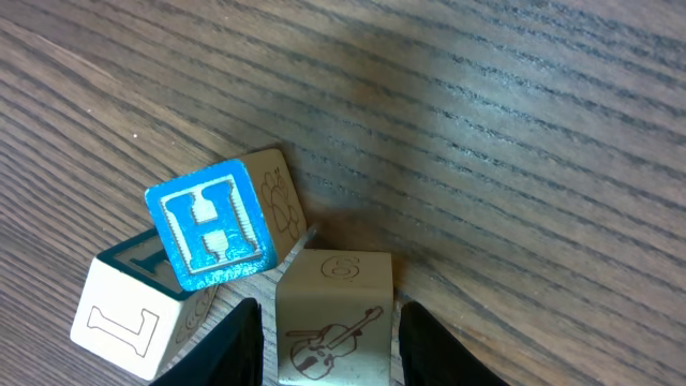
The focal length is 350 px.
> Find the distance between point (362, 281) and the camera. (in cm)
Approx. 9.2 centimeters.
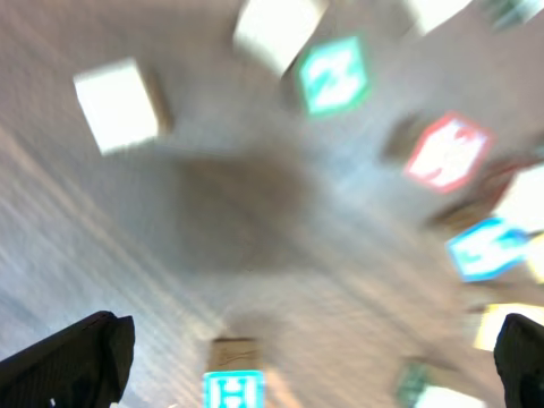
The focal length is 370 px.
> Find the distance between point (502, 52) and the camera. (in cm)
Approx. 21.1 centimeters.
